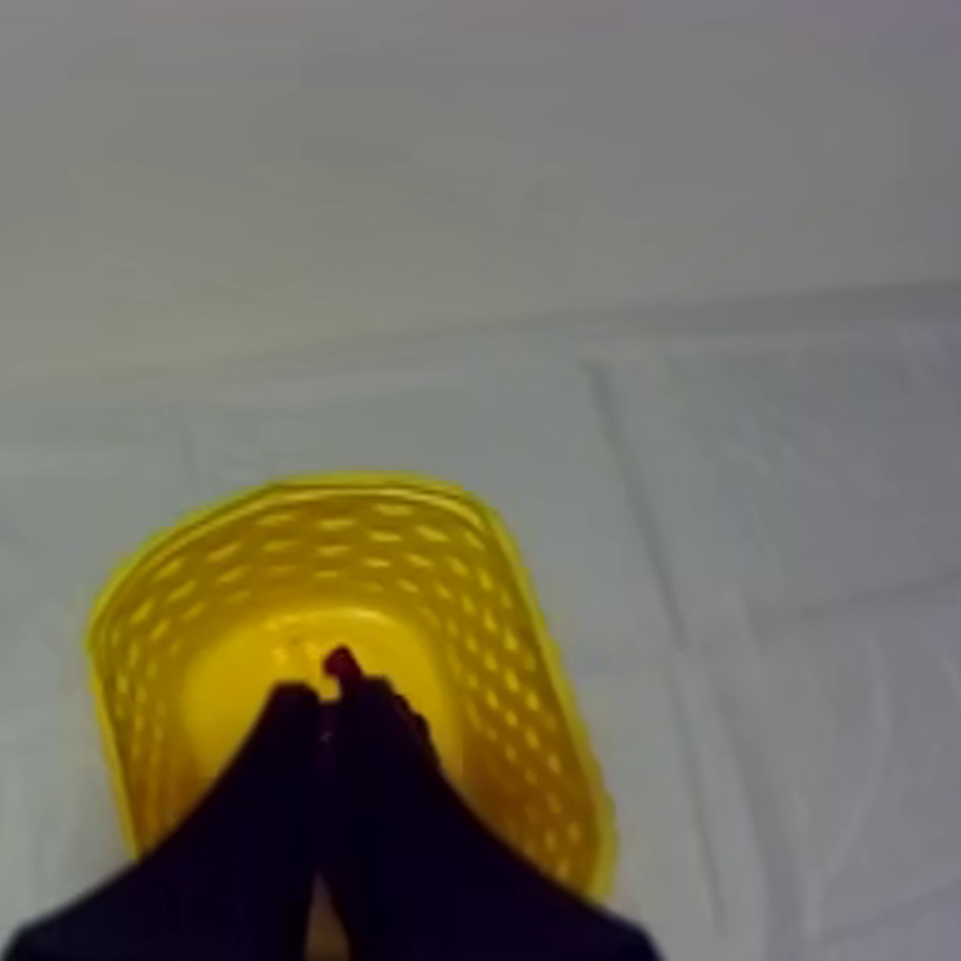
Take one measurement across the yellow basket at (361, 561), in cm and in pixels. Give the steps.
Actual size ≈ 18.8 cm
Edge pixels: (87, 643), (567, 693)
Size in the image = √((567 - 87)² + (693 - 643)²) = 483 px
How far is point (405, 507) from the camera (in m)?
0.41
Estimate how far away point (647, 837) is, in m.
0.44
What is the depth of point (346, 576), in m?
0.46
